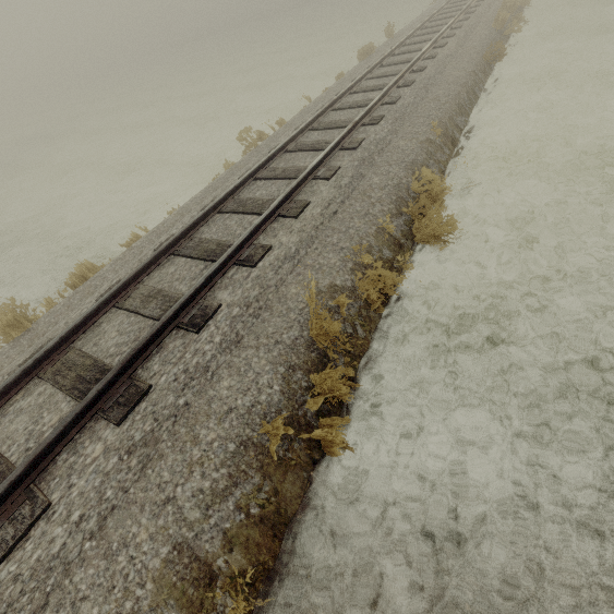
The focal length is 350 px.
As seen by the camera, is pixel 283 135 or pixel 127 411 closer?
pixel 127 411

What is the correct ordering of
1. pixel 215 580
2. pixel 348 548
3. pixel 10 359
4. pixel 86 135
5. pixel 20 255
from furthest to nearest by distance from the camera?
pixel 86 135 > pixel 20 255 > pixel 10 359 > pixel 348 548 > pixel 215 580

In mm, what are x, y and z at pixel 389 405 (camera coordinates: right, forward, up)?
(1027, 4384, -1204)

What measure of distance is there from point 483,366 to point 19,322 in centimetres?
759

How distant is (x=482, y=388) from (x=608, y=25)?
1831cm

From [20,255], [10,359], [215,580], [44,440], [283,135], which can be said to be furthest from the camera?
[20,255]

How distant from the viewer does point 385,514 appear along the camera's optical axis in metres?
3.56

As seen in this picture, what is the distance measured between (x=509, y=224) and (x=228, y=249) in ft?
17.0

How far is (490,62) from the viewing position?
11.1 meters

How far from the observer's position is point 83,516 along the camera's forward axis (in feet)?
11.3

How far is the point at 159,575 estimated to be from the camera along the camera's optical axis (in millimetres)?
3068

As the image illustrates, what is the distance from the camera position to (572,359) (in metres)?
4.28

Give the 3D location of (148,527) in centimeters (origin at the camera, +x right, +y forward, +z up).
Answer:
(-145, 331, -202)

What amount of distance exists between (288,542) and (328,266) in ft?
11.4

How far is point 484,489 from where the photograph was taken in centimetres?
353

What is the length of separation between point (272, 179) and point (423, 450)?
246 inches

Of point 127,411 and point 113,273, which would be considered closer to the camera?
point 127,411

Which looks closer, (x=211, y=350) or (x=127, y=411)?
(x=127, y=411)

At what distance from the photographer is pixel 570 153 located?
773 cm

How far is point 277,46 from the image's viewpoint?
3322 cm

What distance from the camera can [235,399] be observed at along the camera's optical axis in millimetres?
4053

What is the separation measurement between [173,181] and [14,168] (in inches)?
598
